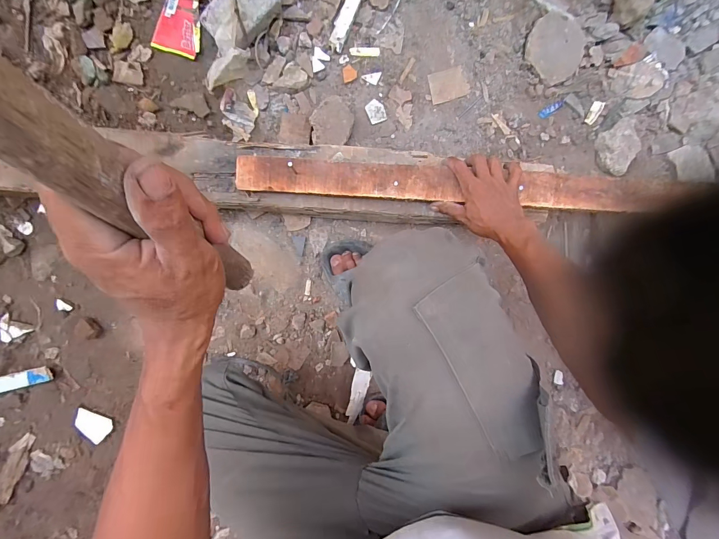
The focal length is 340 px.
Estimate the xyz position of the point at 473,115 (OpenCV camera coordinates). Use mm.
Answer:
(227, -306, 676)

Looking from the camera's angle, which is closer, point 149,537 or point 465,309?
point 465,309

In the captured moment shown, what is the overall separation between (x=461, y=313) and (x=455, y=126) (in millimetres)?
576

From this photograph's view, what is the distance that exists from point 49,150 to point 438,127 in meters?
0.656

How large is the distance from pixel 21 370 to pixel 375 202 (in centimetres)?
81.3

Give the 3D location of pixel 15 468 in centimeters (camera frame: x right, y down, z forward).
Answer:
(-72.4, 41.9, 71.5)

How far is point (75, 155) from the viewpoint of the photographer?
12.9 cm

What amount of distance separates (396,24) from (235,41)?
12.11 inches

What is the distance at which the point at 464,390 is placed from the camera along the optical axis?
0.220 meters

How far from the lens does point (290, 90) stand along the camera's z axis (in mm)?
664

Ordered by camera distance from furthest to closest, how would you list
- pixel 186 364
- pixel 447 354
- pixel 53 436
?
1. pixel 53 436
2. pixel 186 364
3. pixel 447 354

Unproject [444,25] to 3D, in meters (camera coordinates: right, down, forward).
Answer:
(0.165, -0.474, 0.661)

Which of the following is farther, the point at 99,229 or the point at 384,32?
the point at 384,32

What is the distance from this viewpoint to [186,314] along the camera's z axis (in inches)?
8.39

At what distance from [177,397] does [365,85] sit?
64.4 cm

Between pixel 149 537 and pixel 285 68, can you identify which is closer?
pixel 149 537

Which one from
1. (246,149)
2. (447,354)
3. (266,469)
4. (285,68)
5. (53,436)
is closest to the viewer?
(447,354)

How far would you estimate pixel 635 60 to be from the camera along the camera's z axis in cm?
67.4

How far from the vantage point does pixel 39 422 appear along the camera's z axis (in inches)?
28.46

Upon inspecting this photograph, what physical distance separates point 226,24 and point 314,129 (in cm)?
22.9

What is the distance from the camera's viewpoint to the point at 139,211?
0.520ft

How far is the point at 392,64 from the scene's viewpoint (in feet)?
2.202

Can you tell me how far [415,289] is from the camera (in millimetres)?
209
